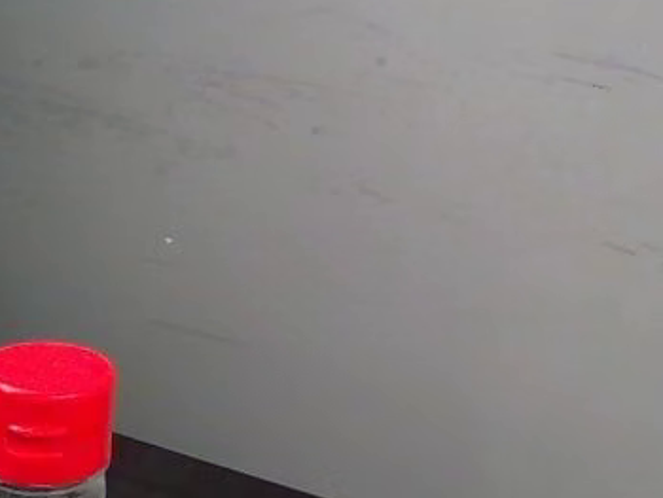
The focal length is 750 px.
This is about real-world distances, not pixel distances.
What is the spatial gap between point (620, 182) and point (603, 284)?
0.300ft

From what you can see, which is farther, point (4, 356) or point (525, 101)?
point (525, 101)

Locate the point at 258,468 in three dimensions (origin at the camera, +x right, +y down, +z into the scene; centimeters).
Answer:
(-7.9, 23.8, 79.0)

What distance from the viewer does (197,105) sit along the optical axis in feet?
2.374

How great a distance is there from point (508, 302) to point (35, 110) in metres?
0.504

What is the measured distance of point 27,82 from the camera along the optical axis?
2.506 feet

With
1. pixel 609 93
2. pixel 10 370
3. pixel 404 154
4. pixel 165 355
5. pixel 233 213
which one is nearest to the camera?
pixel 10 370

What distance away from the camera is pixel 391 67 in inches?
26.45

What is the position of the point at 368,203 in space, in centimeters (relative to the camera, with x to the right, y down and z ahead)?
(3.5, -4.1, 70.2)

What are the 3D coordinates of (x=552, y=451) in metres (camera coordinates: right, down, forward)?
(0.214, 0.197, 0.704)

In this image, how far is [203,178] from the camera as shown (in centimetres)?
73.8

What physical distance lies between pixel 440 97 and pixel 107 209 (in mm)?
353

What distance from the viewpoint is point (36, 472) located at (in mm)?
155

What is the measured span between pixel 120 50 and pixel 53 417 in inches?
25.07

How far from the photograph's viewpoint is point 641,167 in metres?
0.635

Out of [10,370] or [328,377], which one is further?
[328,377]

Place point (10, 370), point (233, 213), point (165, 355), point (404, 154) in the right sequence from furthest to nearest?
point (165, 355) → point (233, 213) → point (404, 154) → point (10, 370)

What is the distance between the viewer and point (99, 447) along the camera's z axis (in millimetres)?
163

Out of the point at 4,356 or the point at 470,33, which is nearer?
the point at 4,356

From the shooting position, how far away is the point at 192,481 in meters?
0.430

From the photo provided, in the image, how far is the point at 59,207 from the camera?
0.785 meters

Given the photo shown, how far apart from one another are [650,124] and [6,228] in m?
0.644

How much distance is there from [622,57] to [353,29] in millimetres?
228
